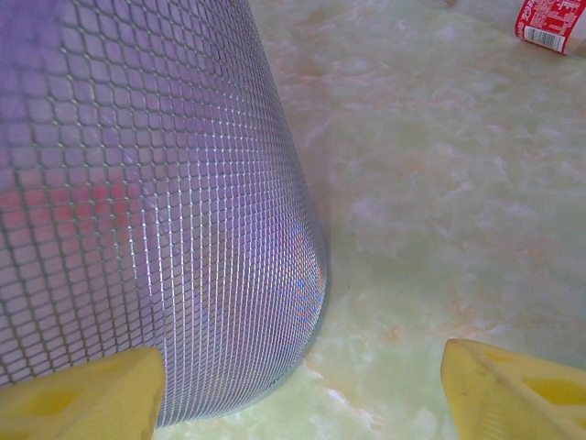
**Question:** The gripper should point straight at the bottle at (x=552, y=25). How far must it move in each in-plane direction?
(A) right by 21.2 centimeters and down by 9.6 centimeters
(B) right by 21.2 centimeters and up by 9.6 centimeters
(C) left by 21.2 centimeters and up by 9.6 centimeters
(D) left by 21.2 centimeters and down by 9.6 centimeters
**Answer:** (B) right by 21.2 centimeters and up by 9.6 centimeters

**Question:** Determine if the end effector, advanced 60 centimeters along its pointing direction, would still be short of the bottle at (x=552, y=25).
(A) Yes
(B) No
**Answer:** (B) No

